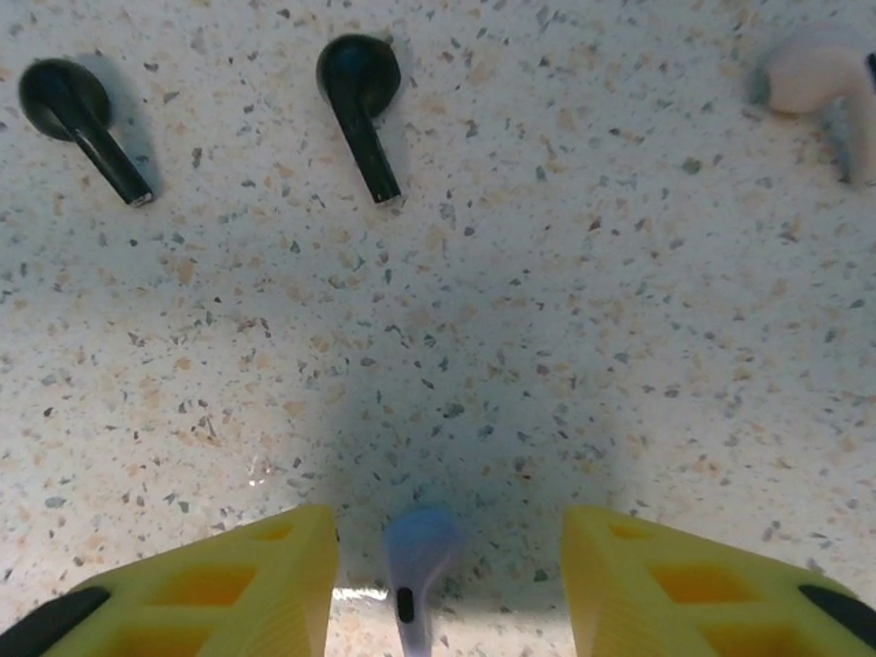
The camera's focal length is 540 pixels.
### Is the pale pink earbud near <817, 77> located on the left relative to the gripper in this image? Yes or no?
No.

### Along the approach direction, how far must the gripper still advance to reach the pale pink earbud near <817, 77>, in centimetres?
4.5 cm.

